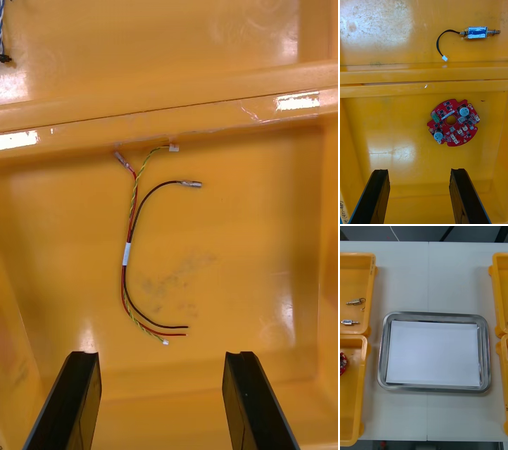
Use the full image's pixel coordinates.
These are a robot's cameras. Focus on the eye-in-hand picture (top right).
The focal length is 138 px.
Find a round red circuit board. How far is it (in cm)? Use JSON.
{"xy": [452, 122], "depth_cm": 26.2}
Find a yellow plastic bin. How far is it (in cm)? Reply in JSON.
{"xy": [382, 140], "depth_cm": 27.4}
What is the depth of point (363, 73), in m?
0.17
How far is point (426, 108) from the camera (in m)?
0.25
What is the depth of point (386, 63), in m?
0.23
